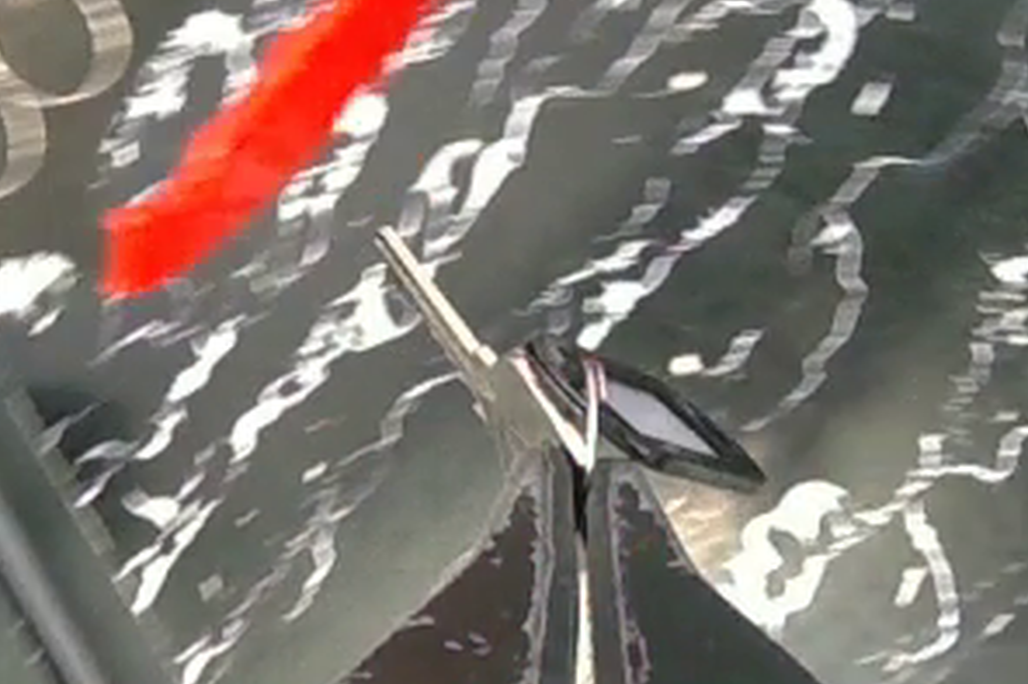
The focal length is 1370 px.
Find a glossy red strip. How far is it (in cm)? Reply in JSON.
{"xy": [331, 57], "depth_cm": 27.5}
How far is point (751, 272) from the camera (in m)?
0.404
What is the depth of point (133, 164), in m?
0.516
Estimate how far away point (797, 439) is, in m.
0.386
